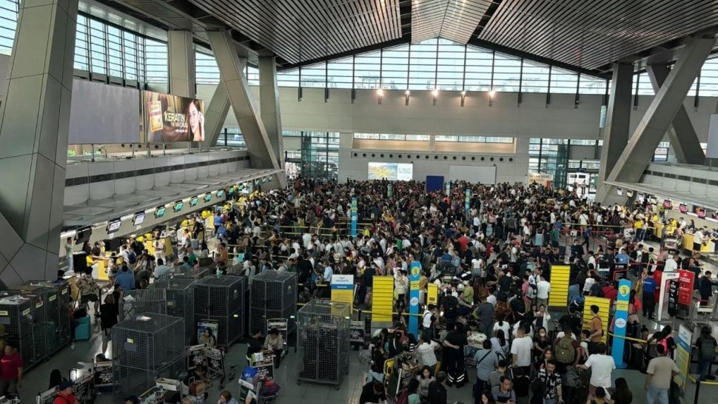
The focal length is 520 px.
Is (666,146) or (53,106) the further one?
(666,146)

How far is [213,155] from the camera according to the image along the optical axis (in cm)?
2314

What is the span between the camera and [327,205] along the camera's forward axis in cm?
2294

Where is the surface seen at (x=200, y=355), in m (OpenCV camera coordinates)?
(-2.67, 2.58, 8.80)

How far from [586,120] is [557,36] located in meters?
12.1

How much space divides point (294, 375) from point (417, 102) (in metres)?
29.5

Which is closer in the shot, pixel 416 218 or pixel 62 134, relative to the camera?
pixel 62 134

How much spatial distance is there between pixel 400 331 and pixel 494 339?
1534 mm

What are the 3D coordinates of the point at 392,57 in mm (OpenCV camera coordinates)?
(2303, -9896, 35812)

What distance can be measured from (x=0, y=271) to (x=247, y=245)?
275 inches

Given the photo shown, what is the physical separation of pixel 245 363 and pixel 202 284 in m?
1.70

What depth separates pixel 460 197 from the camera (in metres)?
26.9

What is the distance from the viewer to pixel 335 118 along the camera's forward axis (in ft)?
121

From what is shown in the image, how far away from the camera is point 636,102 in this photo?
35.0 metres

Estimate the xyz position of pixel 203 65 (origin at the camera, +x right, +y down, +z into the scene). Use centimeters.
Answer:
(-1073, -945, 3625)

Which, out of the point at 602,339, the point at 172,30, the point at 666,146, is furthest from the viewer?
the point at 666,146

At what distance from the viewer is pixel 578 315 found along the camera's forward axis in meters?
10.7

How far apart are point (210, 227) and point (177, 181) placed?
8.15 ft

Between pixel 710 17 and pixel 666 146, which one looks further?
pixel 666 146

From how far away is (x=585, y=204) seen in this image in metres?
25.8

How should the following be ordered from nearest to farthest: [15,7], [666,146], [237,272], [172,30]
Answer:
[237,272] < [15,7] < [172,30] < [666,146]

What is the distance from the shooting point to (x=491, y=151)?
3697cm

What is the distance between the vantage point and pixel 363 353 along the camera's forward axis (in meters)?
9.91
